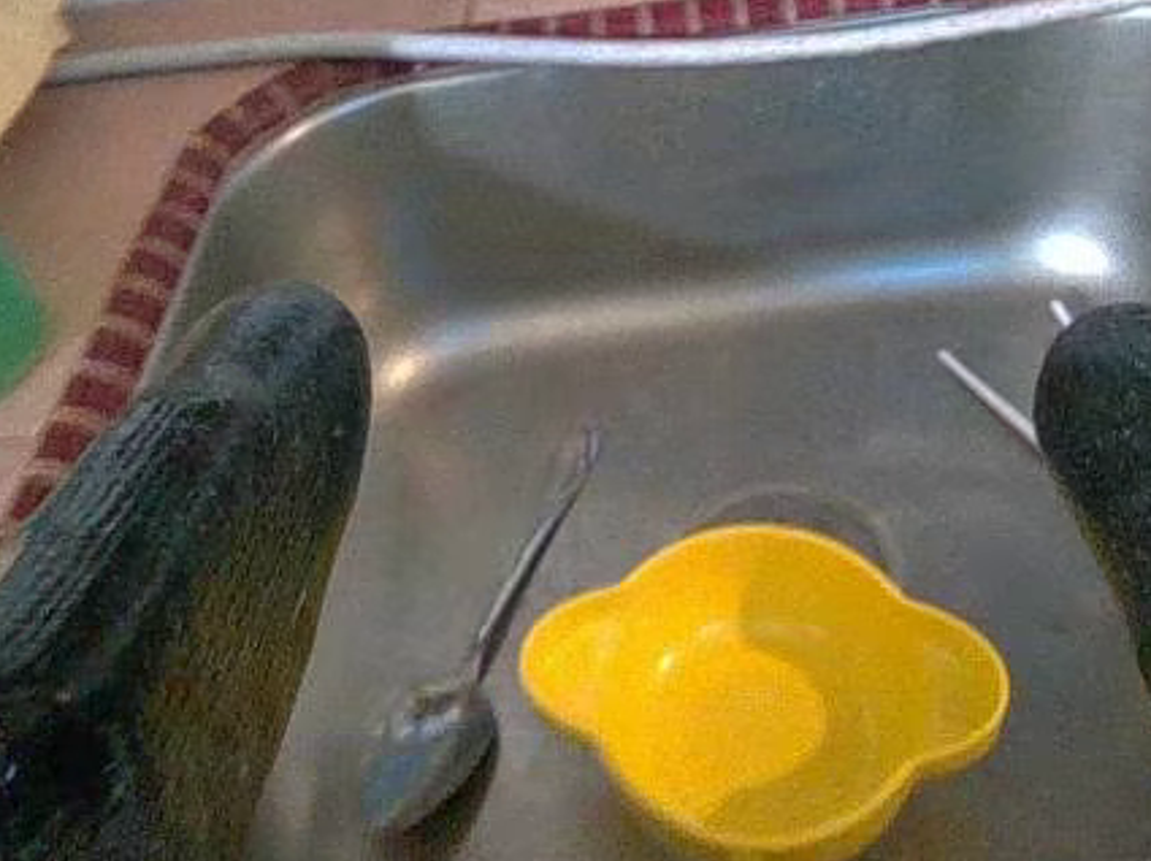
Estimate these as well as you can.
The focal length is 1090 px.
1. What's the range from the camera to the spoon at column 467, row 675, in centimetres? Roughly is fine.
41
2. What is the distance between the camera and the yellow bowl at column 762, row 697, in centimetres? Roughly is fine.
37
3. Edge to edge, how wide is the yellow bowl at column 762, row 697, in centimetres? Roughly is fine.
11
